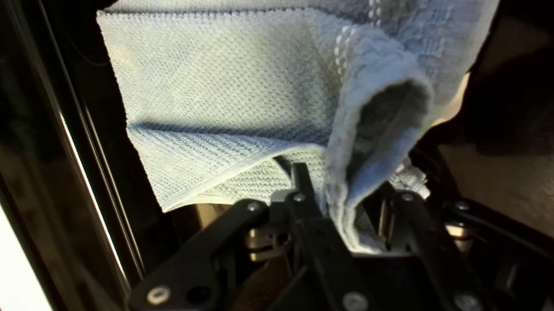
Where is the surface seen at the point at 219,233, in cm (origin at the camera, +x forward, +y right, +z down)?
(10.9, -2.1, 2.7)

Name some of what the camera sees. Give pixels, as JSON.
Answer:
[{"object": "towel", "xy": [346, 129]}]

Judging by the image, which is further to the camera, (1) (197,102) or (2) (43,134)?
(2) (43,134)

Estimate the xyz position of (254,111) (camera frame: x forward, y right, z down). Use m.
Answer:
(0.232, -0.020, -0.034)

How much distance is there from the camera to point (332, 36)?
6.79 inches

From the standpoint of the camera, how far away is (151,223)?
1.809 ft

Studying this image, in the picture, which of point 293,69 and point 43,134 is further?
point 43,134

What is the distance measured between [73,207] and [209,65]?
16.07 inches

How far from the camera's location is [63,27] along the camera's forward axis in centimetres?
39.8

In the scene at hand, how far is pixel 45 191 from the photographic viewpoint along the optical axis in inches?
19.59

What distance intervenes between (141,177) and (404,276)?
50.4 centimetres

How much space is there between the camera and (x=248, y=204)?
12.7 centimetres

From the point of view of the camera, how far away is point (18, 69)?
43.3cm

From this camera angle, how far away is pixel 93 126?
46.2 cm

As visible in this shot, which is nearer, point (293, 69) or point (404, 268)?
point (404, 268)

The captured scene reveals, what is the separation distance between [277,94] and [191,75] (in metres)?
0.081

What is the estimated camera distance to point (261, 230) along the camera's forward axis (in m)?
0.120

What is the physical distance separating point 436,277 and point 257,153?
153 mm
